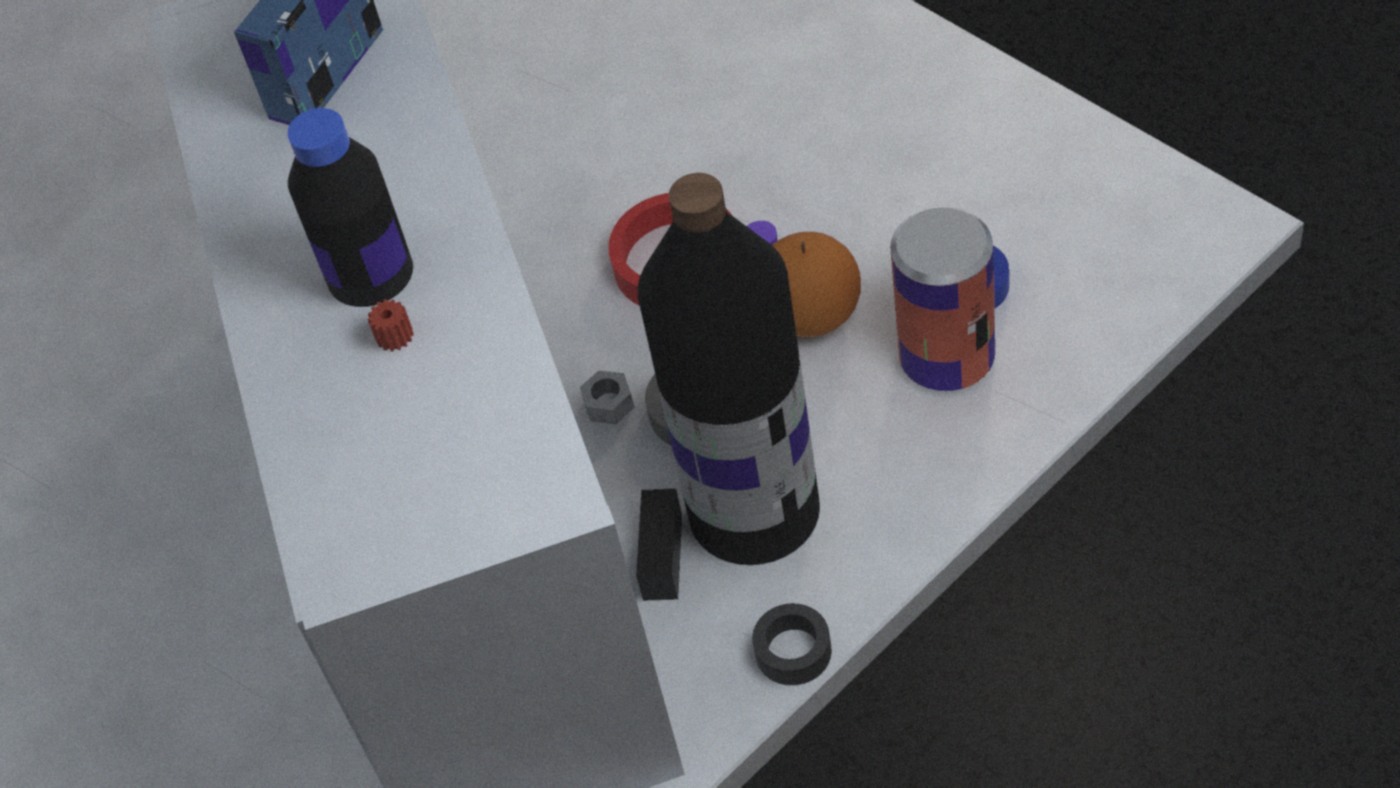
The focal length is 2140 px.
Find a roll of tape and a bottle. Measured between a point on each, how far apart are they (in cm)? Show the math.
Roll of tape: at (787, 622), depth ≈ 134.9 cm
Bottle: at (346, 211), depth ≈ 113.4 cm
Gap in the image plane ≈ 34.2 cm
Depth gap = 134.9 - 113.4 = 21.5 cm
Distance = sqrt(gap in the image plane^2 + depth gap^2) = sqrt(34.2^2 + 21.5^2) = 40.4 cm
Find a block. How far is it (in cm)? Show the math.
Location: (659, 544)
Opposite edges: (656, 599), (661, 489)
Span in pixels = sqrt((661 - 656)^2 + (599 - 489)^2) = 110 px
True span ≈ 7.3 cm
Distance = focal length * true span / span in pixels = 2140 * 7.3 / 110 = 142.0 cm
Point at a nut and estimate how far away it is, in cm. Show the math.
Location: (603, 387)
Opposite edges: (598, 370), (616, 423)
Span in pixels = sqrt((616 - 598)^2 + (423 - 370)^2) = 56 px
True span ≈ 4.1 cm
Distance = focal length * true span / span in pixels = 2140 * 4.1 / 56 = 156.7 cm
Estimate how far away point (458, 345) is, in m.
1.169
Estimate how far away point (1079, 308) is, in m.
1.484
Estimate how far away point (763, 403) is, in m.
1.260
